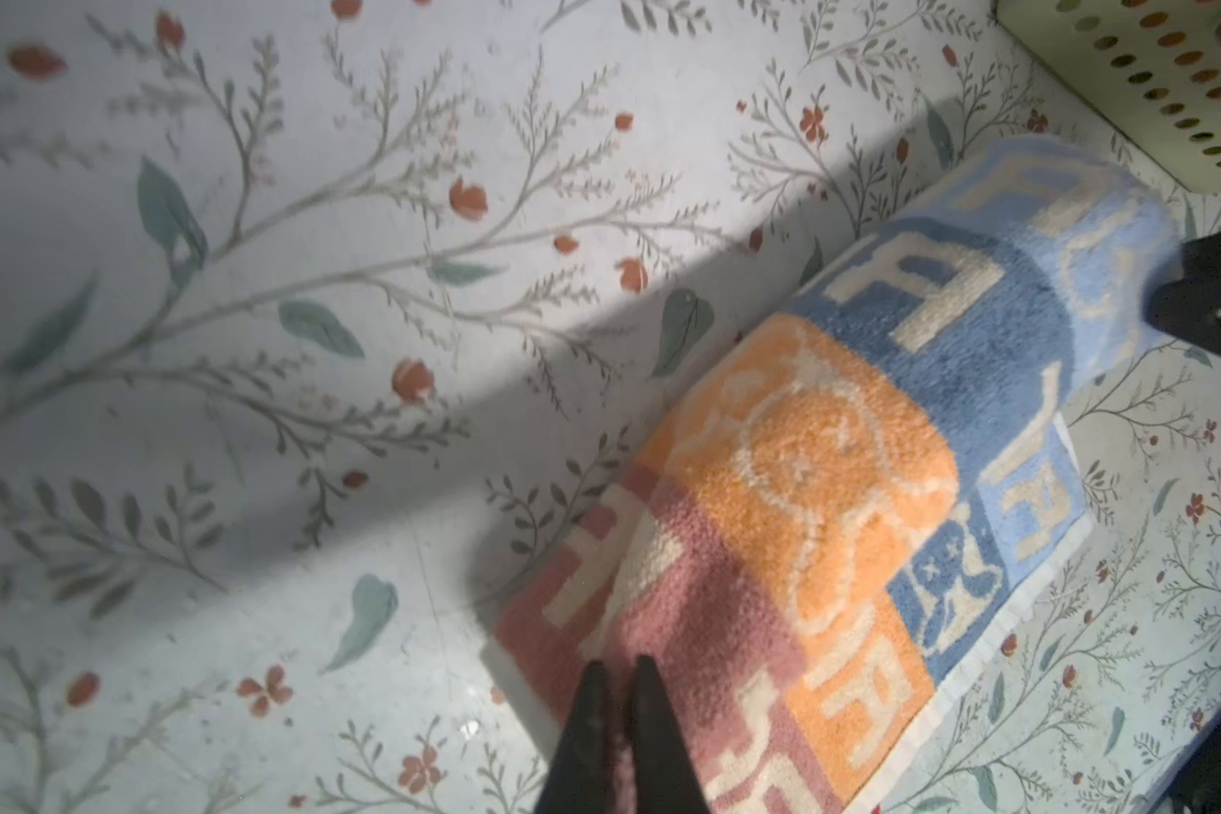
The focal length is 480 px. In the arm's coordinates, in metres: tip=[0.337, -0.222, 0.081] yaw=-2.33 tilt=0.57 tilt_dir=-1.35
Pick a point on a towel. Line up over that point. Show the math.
Towel: at (840, 520)
Where the gripper would land: (565, 612)
Gap right in the image: about 0.059 m
Gap up in the image: about 0.025 m
Image right, in the arm's axes = (cos(yaw), sin(yaw)) = (cos(-2.33), sin(-2.33)) = (-0.688, -0.725)
Image up, in the arm's axes = (-sin(yaw), cos(yaw)) = (0.725, -0.688)
Move = gap right * image right + gap up * image up = 0.059 * (-0.688, -0.725) + 0.025 * (0.725, -0.688) = (-0.022, -0.060) m
New position = tip + move = (0.337, -0.222) + (-0.022, -0.060) = (0.315, -0.282) m
Distance to move = sqrt((-0.022)^2 + (-0.060)^2) = 0.064 m
Lined up before the move (within 0.02 m)? 0.064 >= 0.02, so no
